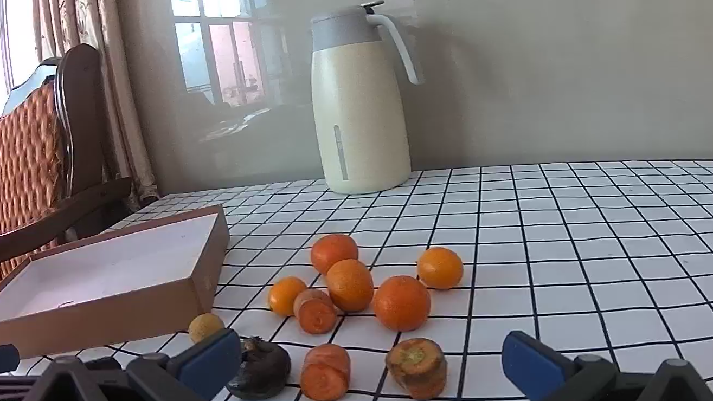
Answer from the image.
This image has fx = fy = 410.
**Is `depth(the cream thermos jug) - depth(the orange fruit seen at <402, 301>)` negative or positive?
(a) negative (b) positive**
b

**Lowering the maximum range of a depth filter until one of the orange fruit seen at <402, 301> or the cream thermos jug is dropped, which goes first?
(a) the orange fruit (b) the cream thermos jug**
b

